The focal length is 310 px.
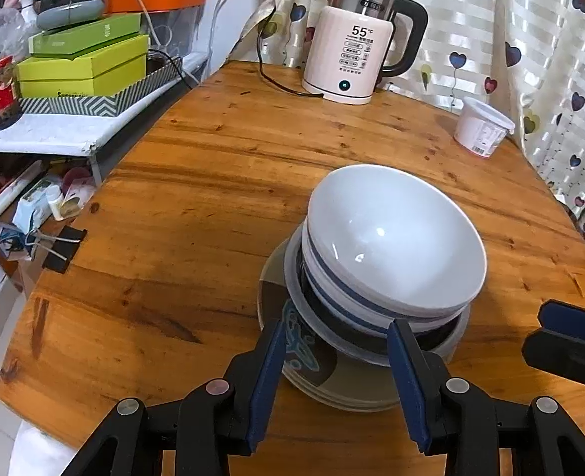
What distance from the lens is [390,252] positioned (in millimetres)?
200

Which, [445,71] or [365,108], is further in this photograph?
[445,71]

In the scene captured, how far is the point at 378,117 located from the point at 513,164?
33.1 centimetres

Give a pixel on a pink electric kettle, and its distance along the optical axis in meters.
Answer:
(361, 58), 0.477 meters

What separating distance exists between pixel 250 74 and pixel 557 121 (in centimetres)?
81.6

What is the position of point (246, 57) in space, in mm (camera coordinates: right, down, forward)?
(-120, -426, 638)

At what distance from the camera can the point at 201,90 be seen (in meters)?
0.492

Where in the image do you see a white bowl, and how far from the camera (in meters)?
(394, 249), 0.200 meters

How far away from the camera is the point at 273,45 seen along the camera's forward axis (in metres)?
0.661

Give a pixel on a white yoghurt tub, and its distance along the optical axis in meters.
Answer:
(482, 128), 0.467 meters

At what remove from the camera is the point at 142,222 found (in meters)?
0.273

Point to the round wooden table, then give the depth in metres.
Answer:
(186, 233), 0.270 metres

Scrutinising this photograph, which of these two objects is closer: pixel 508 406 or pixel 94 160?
pixel 508 406

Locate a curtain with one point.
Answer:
(562, 12)

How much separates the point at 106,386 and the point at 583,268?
0.631 m

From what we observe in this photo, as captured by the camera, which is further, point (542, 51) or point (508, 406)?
point (542, 51)

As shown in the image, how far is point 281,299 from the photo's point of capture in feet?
0.668

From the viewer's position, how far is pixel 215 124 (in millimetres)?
410

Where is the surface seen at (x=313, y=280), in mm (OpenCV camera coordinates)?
(11, 23, 162)

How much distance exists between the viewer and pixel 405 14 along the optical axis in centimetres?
45.3

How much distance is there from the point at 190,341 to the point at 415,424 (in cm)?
17.5

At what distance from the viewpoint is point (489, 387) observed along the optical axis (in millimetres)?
200
